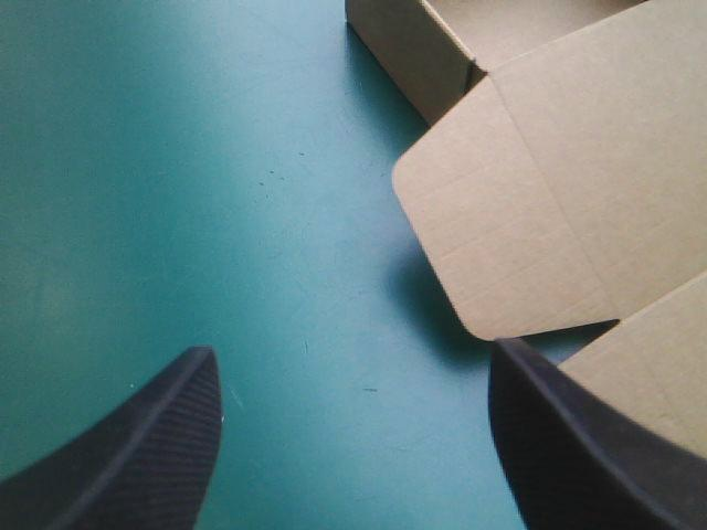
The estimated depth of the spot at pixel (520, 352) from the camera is 10.7 centimetres.
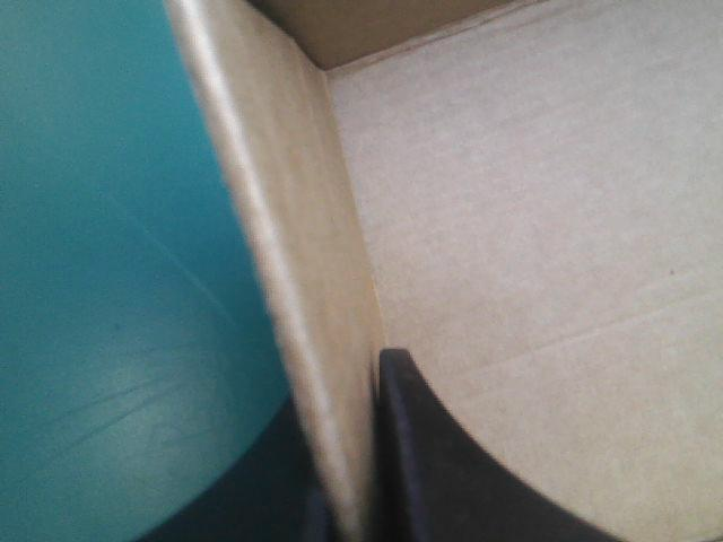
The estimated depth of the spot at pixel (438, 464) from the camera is 7.5 centimetres.
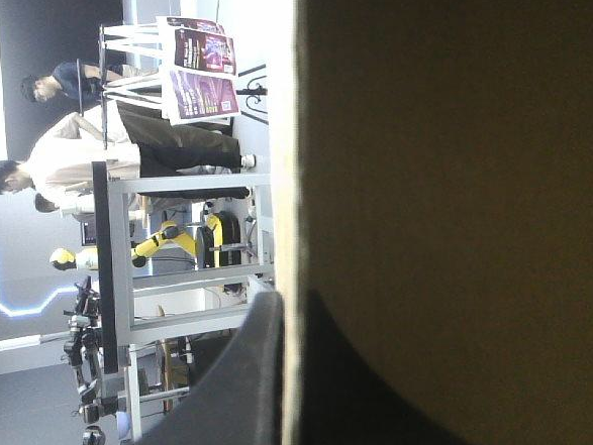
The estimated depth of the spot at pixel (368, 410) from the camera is 7.1 centimetres.
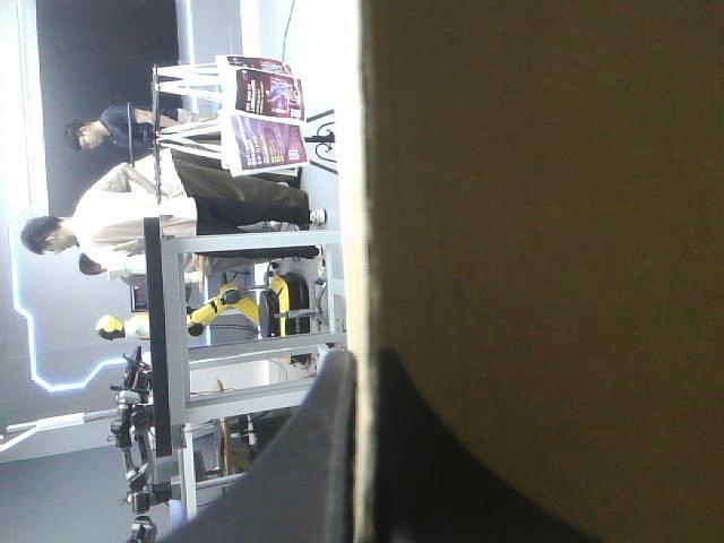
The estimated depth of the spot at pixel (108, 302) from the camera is 269.8 centimetres.
